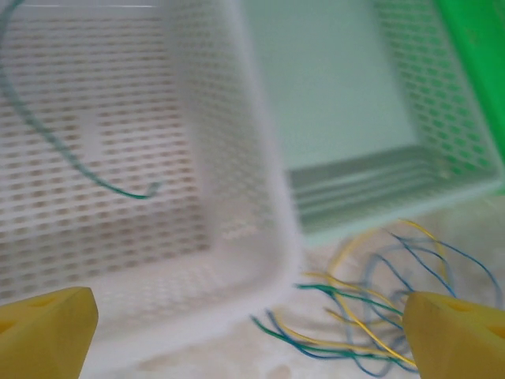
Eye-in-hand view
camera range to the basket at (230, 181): 26.4 cm
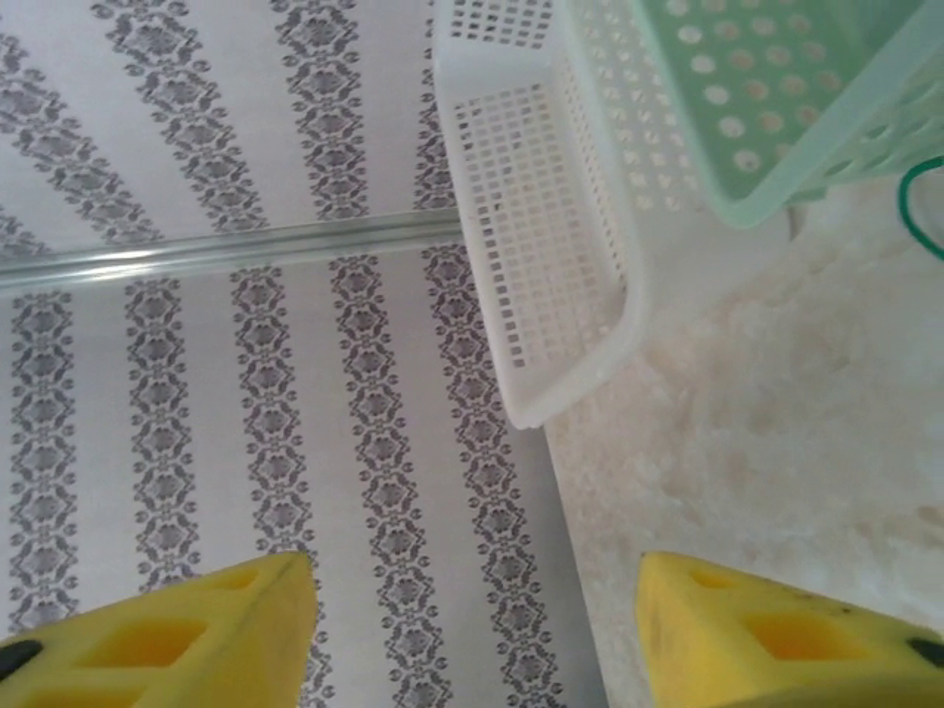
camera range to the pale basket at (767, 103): 22.0 cm
